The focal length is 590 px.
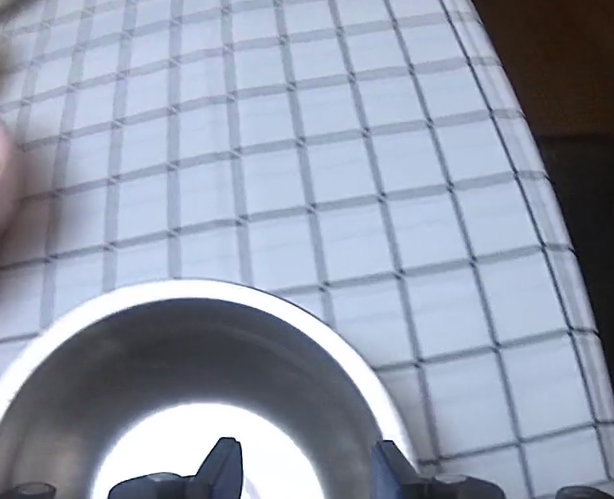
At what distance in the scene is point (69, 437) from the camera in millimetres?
231

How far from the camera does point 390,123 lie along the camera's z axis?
0.34 metres

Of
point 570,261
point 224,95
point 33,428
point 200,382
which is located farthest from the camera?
point 224,95

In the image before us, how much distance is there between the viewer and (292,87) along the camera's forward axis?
14.38 inches

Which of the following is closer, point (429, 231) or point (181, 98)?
point (429, 231)

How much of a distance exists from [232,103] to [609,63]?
52.54 inches

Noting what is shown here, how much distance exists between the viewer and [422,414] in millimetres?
259

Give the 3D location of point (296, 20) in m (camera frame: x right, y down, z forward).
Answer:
(-0.007, -0.163, 0.399)

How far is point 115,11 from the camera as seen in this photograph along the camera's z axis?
1.420 ft

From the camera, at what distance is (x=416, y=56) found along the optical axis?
0.37 meters

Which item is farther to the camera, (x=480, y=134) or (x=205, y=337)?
(x=480, y=134)

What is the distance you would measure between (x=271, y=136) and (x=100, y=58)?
162 mm

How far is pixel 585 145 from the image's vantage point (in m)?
0.70

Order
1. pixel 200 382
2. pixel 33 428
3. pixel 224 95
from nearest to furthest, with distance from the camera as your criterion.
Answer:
pixel 33 428
pixel 200 382
pixel 224 95

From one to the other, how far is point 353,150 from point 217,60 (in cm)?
12.3

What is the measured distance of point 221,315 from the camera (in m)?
0.24

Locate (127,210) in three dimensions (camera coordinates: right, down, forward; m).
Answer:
(-0.103, -0.024, 0.333)

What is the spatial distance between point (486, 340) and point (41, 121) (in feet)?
1.05

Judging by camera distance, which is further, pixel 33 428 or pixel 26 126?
pixel 26 126

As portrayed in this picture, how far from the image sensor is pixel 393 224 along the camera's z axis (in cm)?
31.0

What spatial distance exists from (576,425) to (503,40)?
53.02 inches

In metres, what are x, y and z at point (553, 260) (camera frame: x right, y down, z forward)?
(0.127, 0.004, 0.288)

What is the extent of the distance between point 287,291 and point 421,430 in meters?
0.10
